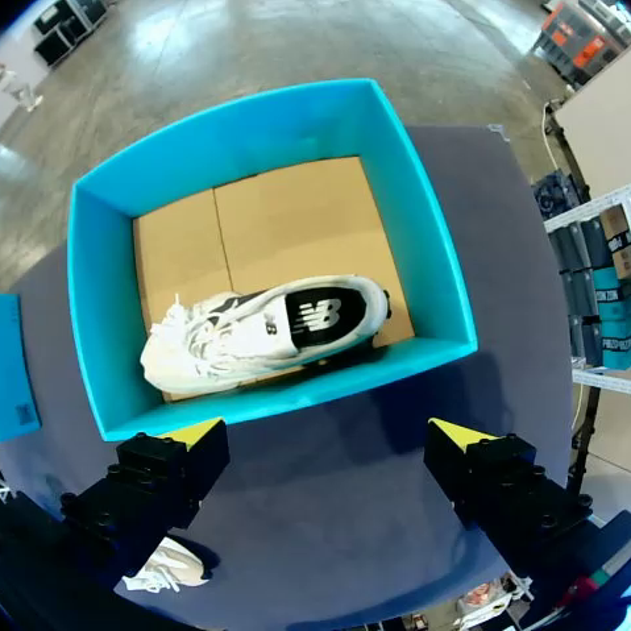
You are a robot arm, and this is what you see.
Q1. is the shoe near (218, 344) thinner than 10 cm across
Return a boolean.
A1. true

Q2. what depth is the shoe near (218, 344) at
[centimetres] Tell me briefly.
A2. Around 24.5 cm.

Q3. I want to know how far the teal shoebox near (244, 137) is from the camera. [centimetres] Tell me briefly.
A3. 25.8 cm or so.

